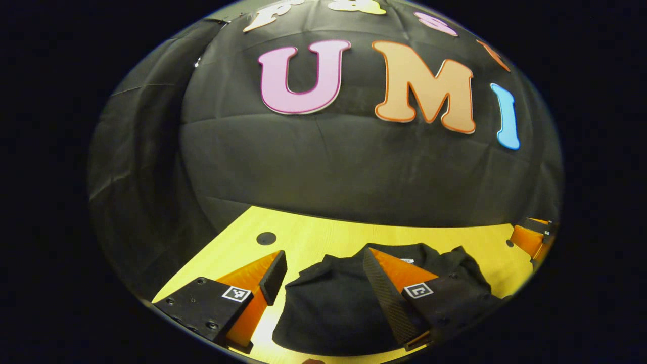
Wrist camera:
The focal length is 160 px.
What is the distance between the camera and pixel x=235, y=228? 391 mm
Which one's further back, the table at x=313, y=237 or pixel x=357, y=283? the table at x=313, y=237
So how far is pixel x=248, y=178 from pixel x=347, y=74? 483 mm
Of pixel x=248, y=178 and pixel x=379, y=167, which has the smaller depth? pixel x=379, y=167
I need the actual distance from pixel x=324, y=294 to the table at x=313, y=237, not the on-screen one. 197 mm
